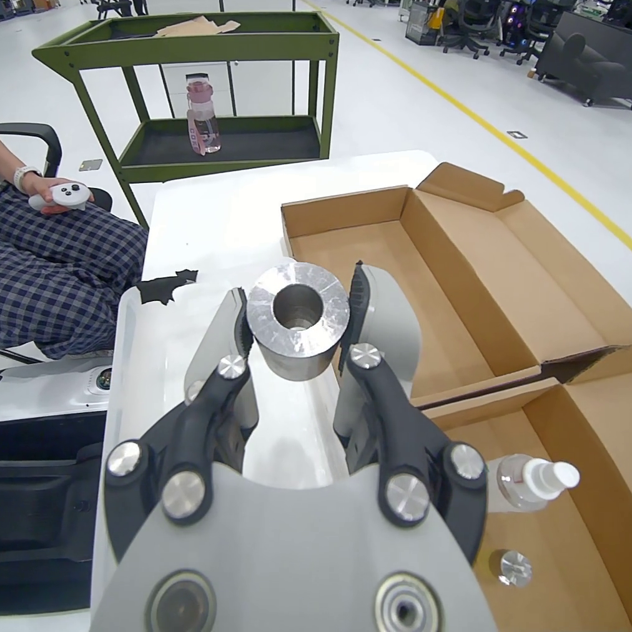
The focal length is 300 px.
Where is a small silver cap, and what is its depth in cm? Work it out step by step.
Position in the image: (513, 566)
Edge pixels: (514, 585), (516, 550)
Size in pixels = √((516 − 514)² + (585 − 550)²) = 35 px
Physical size ≈ 2.4 cm
Distance from the camera = focal length × physical size ÷ size in pixels = 300 × 2.4 ÷ 35 = 20.6 cm
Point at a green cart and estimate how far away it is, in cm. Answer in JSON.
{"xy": [203, 51], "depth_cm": 65.4}
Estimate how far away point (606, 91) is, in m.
2.111
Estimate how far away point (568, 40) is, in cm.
217.1
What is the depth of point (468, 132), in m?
1.987
